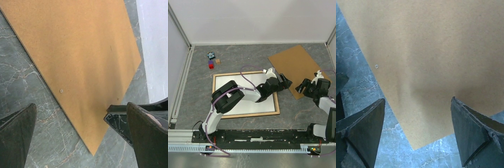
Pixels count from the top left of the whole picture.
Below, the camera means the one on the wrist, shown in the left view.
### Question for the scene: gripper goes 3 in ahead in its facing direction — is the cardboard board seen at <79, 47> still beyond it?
yes

